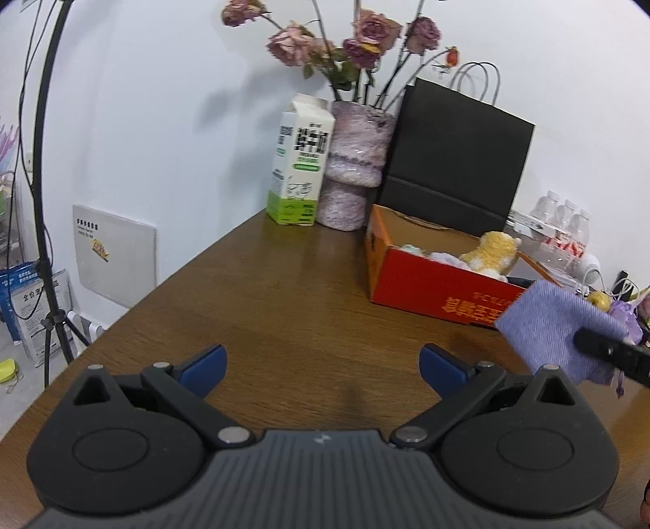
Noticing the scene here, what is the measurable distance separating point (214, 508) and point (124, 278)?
3.350 feet

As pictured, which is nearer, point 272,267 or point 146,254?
point 272,267

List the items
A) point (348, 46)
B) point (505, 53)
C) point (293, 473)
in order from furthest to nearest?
1. point (505, 53)
2. point (348, 46)
3. point (293, 473)

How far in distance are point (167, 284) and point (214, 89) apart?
552 millimetres

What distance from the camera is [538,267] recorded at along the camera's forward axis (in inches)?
17.87

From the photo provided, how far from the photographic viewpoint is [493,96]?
0.506 meters

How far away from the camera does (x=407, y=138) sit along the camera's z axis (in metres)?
0.486

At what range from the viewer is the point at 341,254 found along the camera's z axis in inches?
18.07

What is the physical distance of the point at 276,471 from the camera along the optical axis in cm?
4.8

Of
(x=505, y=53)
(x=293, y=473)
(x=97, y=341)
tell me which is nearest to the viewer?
(x=293, y=473)

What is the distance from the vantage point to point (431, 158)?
0.491m

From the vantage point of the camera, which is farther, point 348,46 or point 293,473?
point 348,46

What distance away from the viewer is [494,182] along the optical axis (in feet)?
1.578

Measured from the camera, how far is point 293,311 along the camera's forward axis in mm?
296

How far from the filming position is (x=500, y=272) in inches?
15.04

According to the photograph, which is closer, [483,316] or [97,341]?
[97,341]

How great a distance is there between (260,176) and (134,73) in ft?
1.673

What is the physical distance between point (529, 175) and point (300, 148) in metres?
0.522

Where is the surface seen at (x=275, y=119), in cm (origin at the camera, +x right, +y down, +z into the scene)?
(-10.6, -33.6, 60.7)

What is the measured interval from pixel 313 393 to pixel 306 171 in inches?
15.25

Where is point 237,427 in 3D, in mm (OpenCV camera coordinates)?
(-20, 36, 61)

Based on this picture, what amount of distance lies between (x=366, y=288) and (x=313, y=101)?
337 mm

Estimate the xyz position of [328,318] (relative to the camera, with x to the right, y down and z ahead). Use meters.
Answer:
(0.005, 0.047, 0.299)
